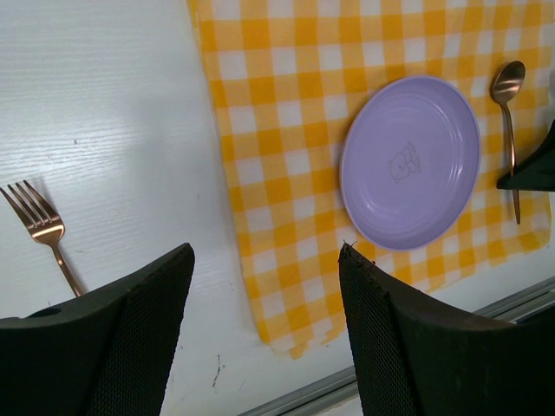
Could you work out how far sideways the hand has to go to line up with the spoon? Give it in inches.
Right 11.6 in

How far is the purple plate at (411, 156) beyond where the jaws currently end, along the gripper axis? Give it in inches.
9.0 in

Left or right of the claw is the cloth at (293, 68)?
Right

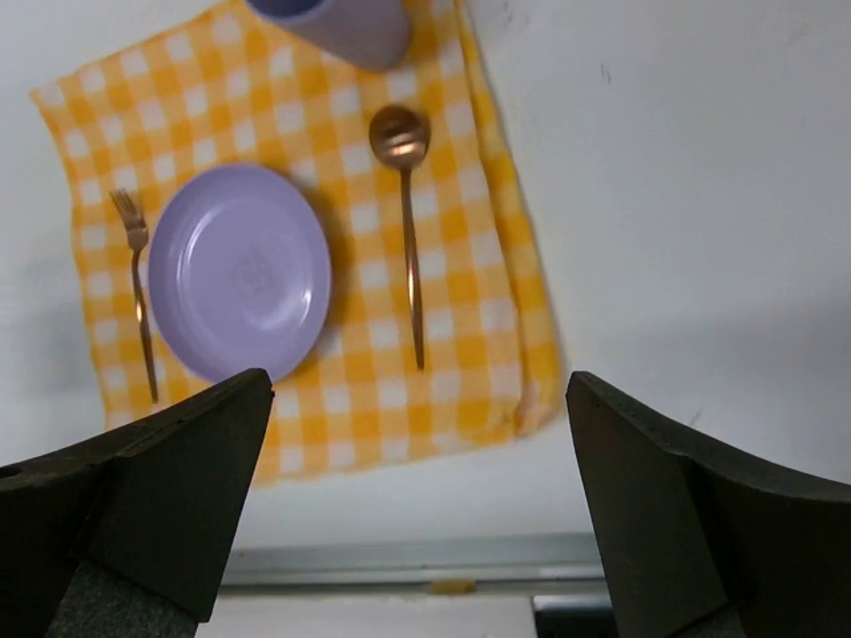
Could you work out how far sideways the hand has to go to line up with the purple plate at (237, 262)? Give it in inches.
Left 7.2 in

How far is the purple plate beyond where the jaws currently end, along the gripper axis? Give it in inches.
10.5 in

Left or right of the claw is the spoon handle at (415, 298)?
Left

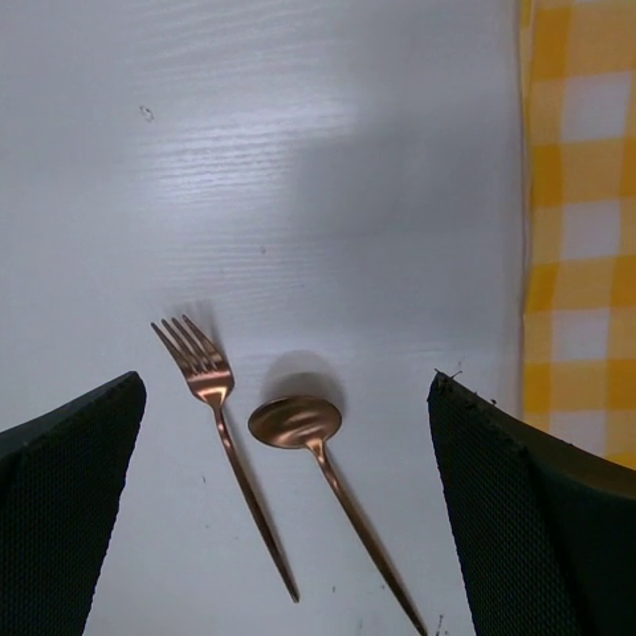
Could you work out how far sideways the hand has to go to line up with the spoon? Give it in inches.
Right 0.2 in

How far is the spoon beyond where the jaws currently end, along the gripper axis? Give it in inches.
2.0 in

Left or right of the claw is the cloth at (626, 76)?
Right

